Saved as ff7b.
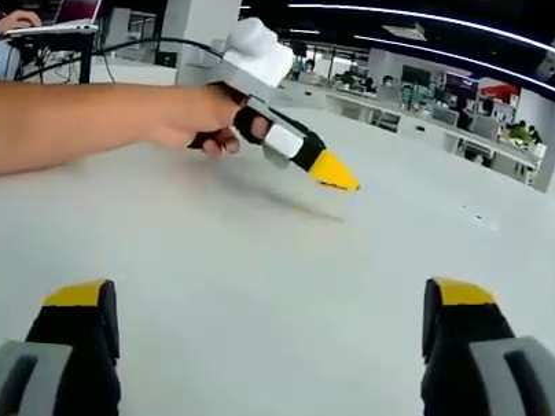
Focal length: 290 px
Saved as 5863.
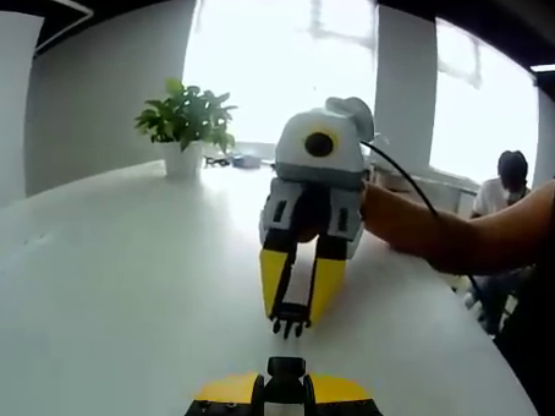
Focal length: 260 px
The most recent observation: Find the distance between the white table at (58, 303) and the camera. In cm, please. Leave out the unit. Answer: 16.5
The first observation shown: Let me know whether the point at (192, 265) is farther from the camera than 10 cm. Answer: yep
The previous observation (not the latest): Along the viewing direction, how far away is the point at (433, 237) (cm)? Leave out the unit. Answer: 27.8
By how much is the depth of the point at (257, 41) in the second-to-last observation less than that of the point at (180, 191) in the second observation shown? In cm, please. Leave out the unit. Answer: 39.4
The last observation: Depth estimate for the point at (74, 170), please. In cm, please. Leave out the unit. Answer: 220.5
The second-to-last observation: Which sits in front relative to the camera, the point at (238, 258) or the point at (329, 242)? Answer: point at (238, 258)
